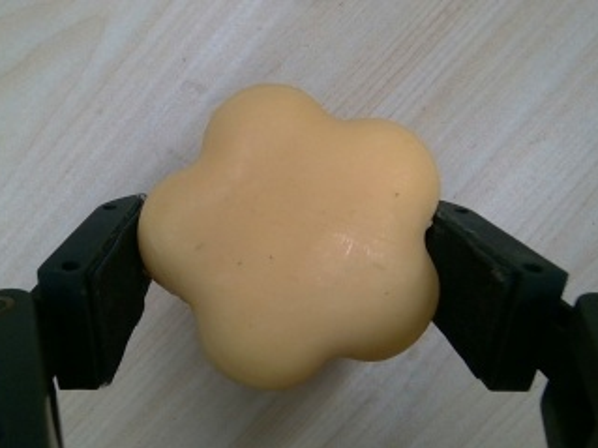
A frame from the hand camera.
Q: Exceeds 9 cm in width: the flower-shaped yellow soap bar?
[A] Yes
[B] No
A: B
